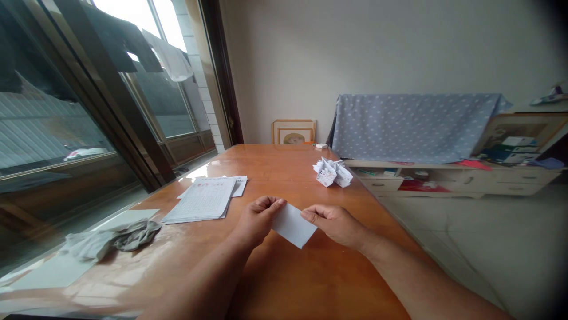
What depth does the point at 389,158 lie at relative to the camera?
1559mm

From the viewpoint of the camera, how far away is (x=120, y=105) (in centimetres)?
53.0

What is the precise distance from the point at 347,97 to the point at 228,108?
103.4 centimetres

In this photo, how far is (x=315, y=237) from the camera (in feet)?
1.072

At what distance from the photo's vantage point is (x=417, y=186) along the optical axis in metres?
1.661

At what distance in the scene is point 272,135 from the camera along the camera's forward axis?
1630 millimetres

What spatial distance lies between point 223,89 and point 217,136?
0.583 metres

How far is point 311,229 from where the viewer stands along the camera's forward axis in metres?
0.295

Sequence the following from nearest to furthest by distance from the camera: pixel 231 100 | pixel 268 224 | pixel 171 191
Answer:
1. pixel 268 224
2. pixel 171 191
3. pixel 231 100

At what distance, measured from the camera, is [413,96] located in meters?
1.173

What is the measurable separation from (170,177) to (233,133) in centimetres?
85.9

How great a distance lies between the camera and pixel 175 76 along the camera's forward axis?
1.796m

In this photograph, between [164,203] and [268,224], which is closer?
[268,224]

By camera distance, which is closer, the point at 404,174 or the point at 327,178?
the point at 327,178

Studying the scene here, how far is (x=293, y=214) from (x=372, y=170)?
5.178 ft

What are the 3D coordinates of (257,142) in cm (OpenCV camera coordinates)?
(-32.1, -34.4, 165.6)

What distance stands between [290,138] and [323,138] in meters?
0.371

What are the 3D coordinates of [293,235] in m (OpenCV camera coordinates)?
(0.017, 0.192, 0.289)

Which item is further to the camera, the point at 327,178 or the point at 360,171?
the point at 360,171

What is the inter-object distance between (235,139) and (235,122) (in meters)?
0.230

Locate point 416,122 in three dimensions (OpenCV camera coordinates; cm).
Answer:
(121.4, -51.2, 131.5)

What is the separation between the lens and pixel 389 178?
151.3cm

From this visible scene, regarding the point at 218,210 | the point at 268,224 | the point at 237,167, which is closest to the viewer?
the point at 268,224
